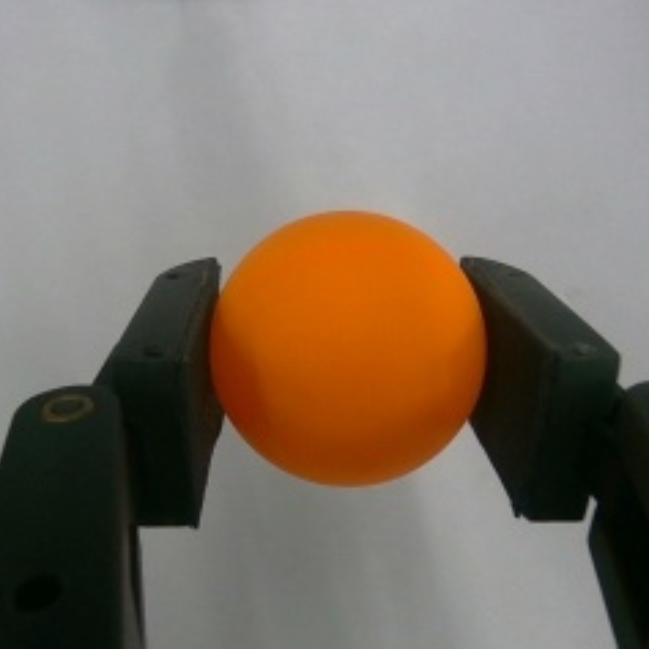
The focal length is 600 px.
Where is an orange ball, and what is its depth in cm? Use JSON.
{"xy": [349, 349], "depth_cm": 8.6}
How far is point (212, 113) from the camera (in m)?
0.197
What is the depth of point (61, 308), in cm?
20.0
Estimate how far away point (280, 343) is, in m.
0.088
